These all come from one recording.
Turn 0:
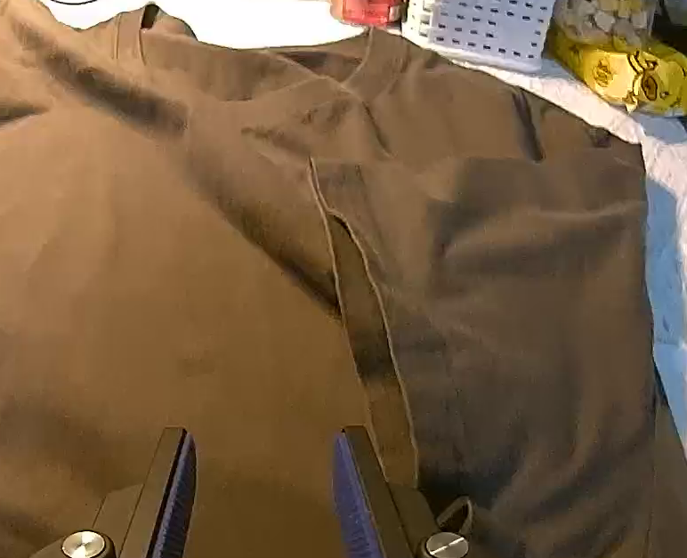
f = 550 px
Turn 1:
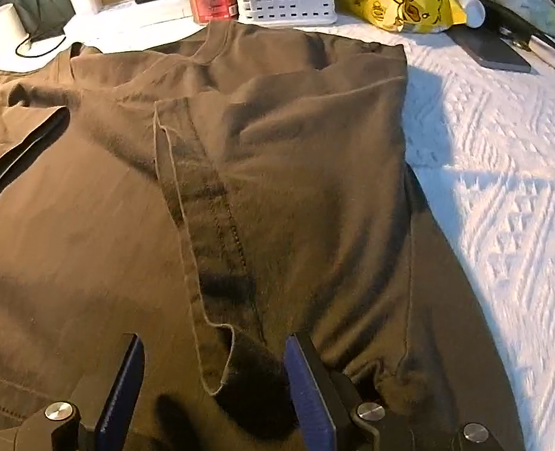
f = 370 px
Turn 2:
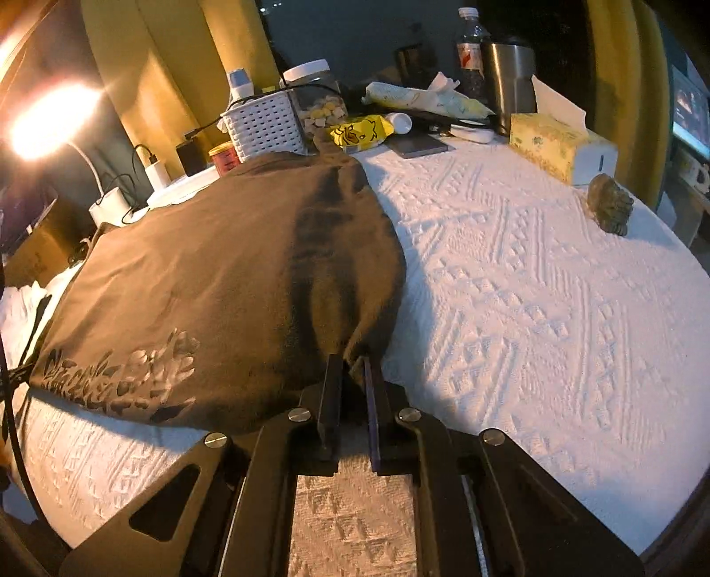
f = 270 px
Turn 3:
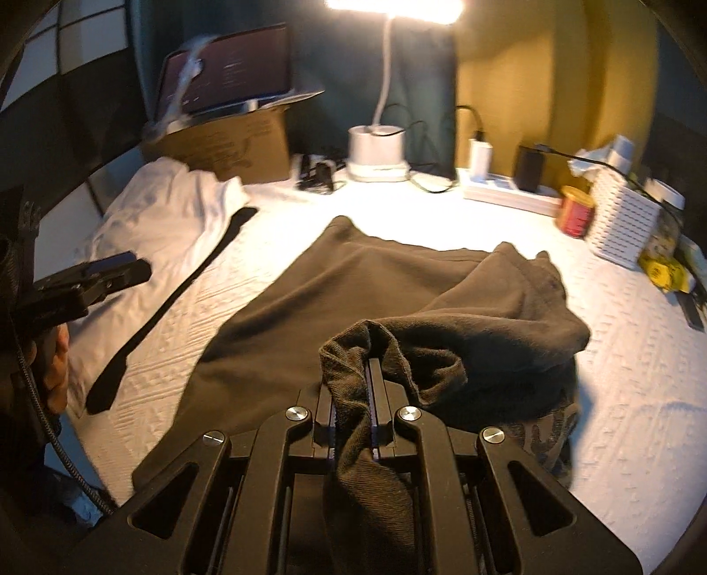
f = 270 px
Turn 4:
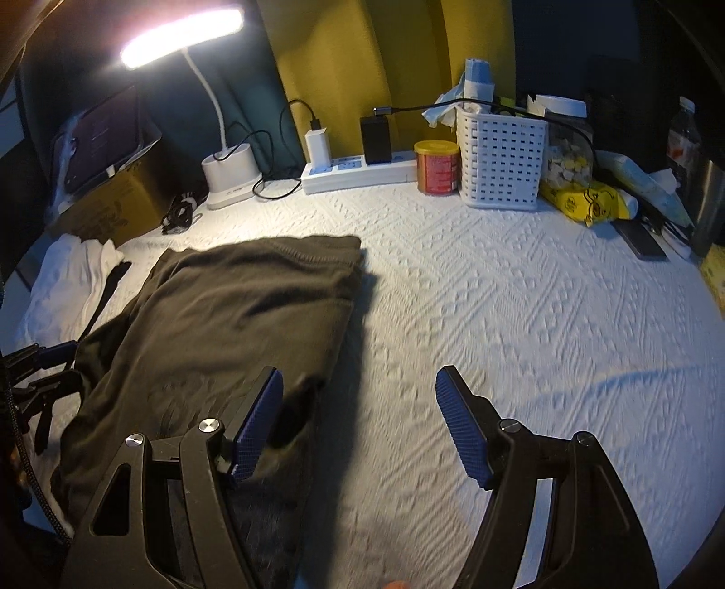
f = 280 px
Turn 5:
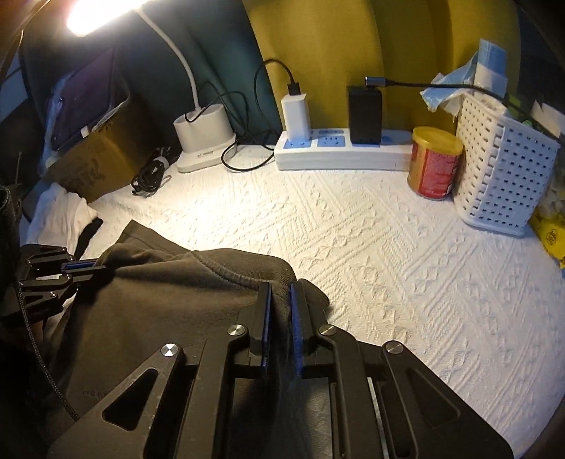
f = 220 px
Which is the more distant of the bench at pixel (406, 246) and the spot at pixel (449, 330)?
The bench at pixel (406, 246)
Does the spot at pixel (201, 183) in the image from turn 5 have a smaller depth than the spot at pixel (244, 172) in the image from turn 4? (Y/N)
Y
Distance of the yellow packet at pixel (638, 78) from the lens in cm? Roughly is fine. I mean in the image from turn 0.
~30 centimetres
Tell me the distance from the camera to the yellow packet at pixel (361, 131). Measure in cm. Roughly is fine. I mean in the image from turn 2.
~32 centimetres
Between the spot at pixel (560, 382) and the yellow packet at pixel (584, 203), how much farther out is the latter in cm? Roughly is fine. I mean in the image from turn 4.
~8 centimetres
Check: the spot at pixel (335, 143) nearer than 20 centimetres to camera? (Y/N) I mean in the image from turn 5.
N
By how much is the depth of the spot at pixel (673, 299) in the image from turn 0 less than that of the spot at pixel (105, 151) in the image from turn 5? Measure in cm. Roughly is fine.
5 centimetres
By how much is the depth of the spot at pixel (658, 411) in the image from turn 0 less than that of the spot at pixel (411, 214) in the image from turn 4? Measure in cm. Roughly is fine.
13 centimetres
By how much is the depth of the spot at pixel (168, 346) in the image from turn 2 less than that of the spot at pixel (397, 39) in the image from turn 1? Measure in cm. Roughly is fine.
15 centimetres
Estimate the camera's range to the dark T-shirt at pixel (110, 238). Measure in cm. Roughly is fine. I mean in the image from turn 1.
~16 centimetres
